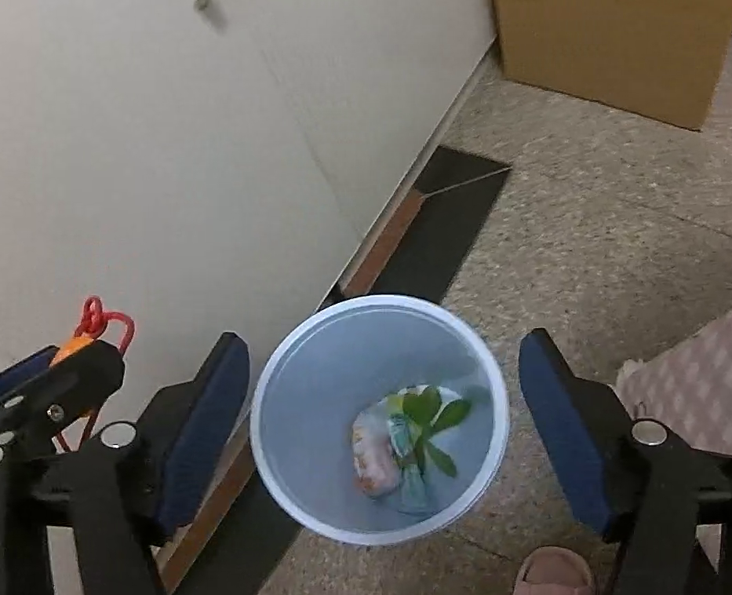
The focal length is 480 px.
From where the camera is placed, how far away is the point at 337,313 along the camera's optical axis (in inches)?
19.51

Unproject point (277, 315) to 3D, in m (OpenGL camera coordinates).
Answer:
(-0.117, -0.025, -0.636)

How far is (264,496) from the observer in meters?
0.688

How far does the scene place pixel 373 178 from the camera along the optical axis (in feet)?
2.286

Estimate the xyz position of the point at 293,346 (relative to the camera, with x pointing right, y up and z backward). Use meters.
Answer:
(-0.074, -0.052, -0.498)

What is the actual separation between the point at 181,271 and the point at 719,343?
0.463 meters

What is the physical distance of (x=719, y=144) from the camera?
0.691 m

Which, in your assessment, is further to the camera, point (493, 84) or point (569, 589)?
point (493, 84)

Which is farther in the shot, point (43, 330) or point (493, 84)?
point (493, 84)

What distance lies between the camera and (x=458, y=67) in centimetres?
77.6

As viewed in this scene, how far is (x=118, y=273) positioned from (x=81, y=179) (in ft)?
0.324

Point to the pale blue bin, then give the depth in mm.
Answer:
(272, 398), 486 mm

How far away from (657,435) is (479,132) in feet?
2.845

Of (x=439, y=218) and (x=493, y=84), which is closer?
(x=439, y=218)

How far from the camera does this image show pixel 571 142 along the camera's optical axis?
788 mm

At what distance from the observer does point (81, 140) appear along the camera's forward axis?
316 millimetres

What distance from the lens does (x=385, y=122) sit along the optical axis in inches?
26.00

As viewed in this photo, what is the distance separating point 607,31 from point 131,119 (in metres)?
0.747
